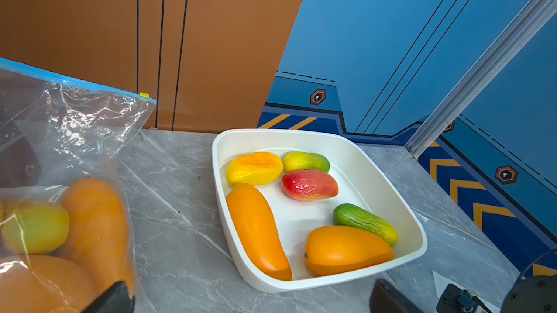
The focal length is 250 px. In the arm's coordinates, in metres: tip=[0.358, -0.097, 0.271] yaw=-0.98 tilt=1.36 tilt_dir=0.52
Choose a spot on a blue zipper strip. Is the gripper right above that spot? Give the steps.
Blue zipper strip: pixel (24, 71)
Where the gripper would land: below the picture
Gap right in the picture ≈ -0.241 m
Gap up in the picture ≈ 0.230 m
Picture right, in the arm's axes = (cos(yaw), sin(yaw)) = (cos(-0.98), sin(-0.98)) = (0.557, -0.830)
Picture up, in the arm's axes = (-sin(yaw), cos(yaw)) = (0.830, 0.557)
Move = gap right × picture right + gap up × picture up = -0.241 × (0.557, -0.830) + 0.230 × (0.830, 0.557) = (0.057, 0.328) m
New position = tip + move = (0.358, -0.097) + (0.057, 0.328) = (0.415, 0.231) m
Length of the move = √(0.057² + 0.328²) = 0.333 m
Lined up (within 0.02 m)? 0.333 ≥ 0.02, so no
